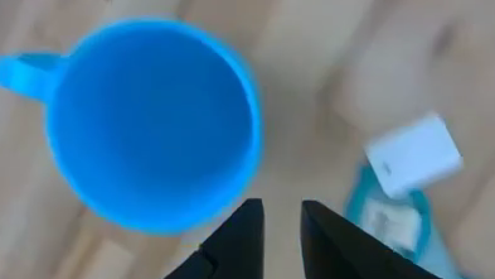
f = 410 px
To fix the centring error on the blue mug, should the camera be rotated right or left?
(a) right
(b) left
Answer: (b)
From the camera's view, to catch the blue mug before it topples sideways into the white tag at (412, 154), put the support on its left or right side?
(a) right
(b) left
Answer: (a)
